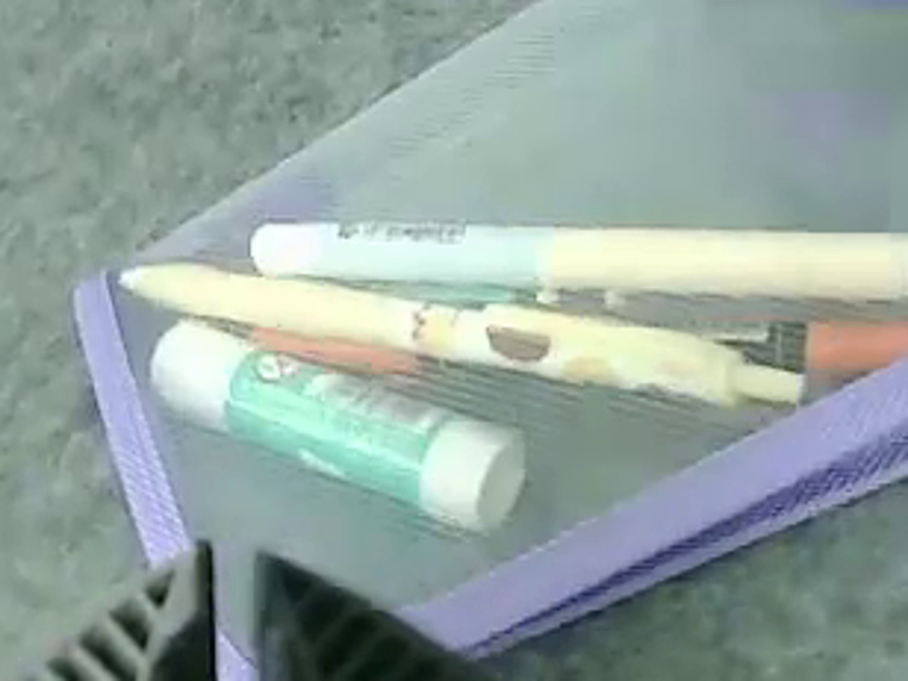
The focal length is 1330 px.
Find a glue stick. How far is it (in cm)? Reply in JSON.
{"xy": [355, 431], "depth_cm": 26.3}
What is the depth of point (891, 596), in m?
0.223
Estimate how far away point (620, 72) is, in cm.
30.6
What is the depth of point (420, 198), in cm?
30.9
